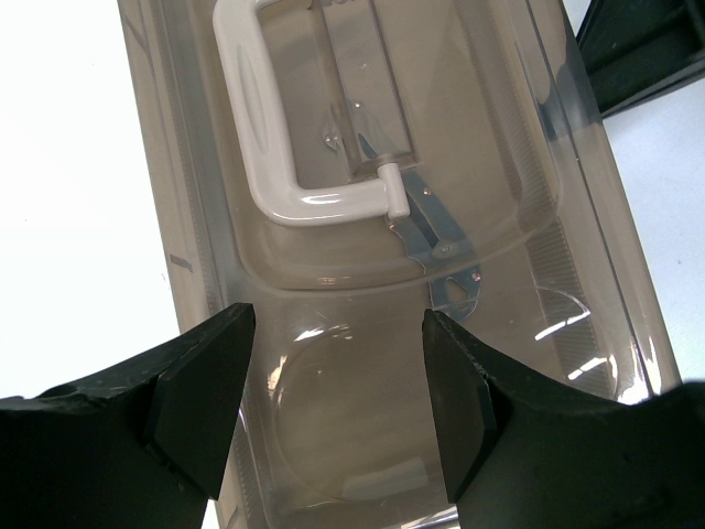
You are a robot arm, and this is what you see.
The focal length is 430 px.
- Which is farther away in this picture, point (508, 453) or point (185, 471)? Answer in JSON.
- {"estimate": "point (185, 471)"}
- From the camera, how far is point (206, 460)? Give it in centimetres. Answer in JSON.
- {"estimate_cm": 10.4}
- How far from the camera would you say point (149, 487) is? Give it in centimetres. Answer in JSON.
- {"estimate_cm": 7.7}
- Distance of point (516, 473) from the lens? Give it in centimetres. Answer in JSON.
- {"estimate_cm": 6.5}
